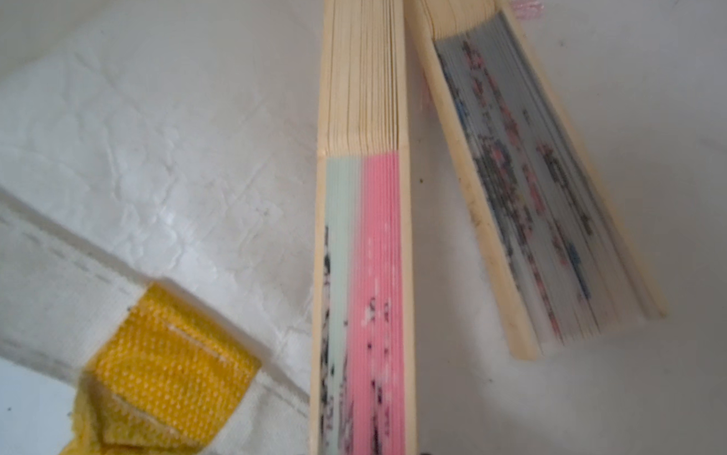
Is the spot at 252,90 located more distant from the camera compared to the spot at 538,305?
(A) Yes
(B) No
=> A
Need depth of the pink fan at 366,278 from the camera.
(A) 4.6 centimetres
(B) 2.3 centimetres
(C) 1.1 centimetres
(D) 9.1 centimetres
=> D
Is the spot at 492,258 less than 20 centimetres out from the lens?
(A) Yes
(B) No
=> A
